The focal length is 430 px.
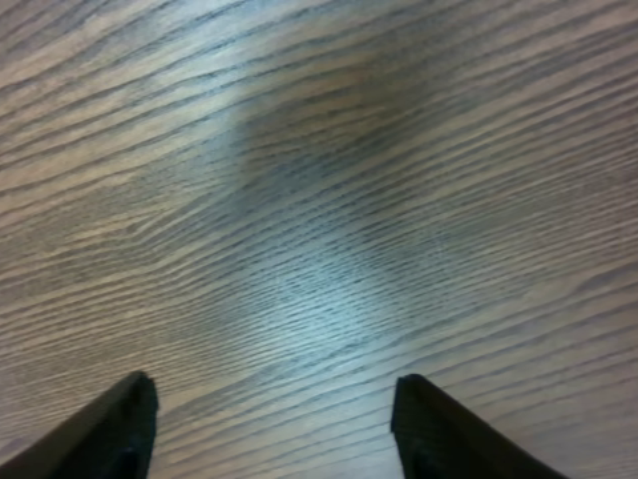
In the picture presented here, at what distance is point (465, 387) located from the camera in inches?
8.53

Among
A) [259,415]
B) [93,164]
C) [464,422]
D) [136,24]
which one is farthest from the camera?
[259,415]

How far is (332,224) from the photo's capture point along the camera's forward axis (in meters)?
0.177

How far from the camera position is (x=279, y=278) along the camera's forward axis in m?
0.188

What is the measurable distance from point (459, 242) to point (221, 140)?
0.104 m

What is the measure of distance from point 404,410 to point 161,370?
15.7cm

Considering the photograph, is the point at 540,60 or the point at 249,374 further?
the point at 249,374

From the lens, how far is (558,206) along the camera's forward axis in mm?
176

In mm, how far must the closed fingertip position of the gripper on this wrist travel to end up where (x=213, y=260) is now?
99

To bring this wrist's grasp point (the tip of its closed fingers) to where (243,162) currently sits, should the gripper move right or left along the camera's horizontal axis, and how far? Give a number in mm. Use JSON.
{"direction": "left", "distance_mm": 19}

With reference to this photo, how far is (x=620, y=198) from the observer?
0.176 metres

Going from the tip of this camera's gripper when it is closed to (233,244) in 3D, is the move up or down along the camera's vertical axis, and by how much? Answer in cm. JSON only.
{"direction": "up", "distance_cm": 3.2}

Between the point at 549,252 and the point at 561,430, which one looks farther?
the point at 561,430

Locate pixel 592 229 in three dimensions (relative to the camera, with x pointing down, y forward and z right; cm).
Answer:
(-0.4, 18.1, 10.7)

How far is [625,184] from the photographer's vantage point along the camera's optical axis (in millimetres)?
173

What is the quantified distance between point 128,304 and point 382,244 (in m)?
0.118

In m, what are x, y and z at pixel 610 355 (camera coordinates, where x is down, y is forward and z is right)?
(0.053, 0.210, 0.132)

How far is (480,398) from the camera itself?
220 millimetres

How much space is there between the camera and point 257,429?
0.228m

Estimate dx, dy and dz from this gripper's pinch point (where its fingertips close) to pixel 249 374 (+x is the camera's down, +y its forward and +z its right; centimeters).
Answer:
(3.2, 11.7, -2.5)

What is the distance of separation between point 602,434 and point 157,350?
22.7 cm

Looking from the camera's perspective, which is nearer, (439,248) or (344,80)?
(344,80)

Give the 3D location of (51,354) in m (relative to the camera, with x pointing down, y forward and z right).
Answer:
(0.058, 0.204, -0.135)

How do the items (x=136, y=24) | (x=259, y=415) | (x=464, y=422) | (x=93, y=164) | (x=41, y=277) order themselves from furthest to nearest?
(x=259, y=415)
(x=41, y=277)
(x=93, y=164)
(x=136, y=24)
(x=464, y=422)

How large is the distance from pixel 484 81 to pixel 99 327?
194 mm

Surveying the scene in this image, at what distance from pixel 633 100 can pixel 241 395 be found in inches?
8.03

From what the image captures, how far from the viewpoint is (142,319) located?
196mm
